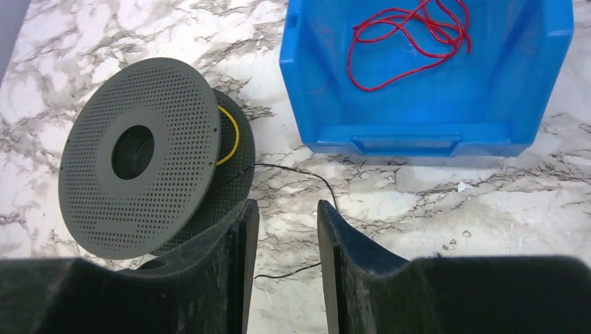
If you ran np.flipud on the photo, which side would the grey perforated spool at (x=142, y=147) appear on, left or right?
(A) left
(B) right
(A)
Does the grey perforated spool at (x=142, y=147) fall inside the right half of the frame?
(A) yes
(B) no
(B)
